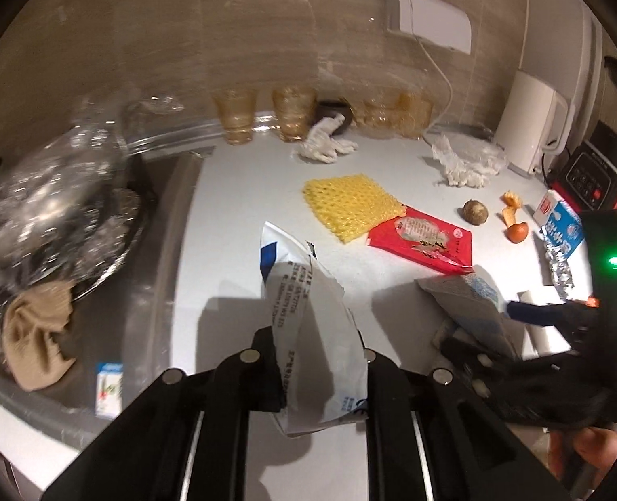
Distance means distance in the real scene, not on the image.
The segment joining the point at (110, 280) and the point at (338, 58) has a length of 493 mm.
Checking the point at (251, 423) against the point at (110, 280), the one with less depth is the point at (251, 423).
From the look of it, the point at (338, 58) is 359 mm from the camera.
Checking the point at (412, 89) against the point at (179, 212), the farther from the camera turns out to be the point at (412, 89).
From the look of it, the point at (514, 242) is 254 mm from the camera.
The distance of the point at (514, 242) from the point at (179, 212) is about 436 mm.
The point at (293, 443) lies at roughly 126 mm from the camera.
